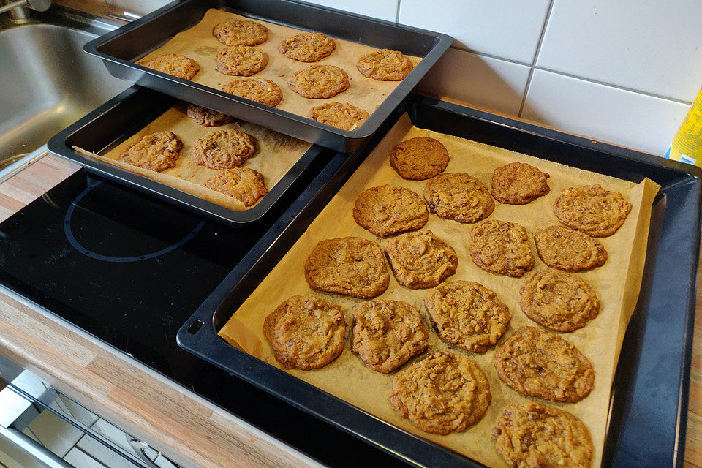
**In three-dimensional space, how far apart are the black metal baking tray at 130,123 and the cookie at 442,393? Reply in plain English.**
Measured in 3D, the distance from the black metal baking tray at 130,123 to the cookie at 442,393 is 20 inches.

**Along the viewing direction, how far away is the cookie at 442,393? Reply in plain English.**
Looking through the camera, the cookie at 442,393 is about 22 inches away.

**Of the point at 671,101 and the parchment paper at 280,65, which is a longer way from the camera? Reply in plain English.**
Of the pair the point at 671,101 and the parchment paper at 280,65, the one farther out is the parchment paper at 280,65.

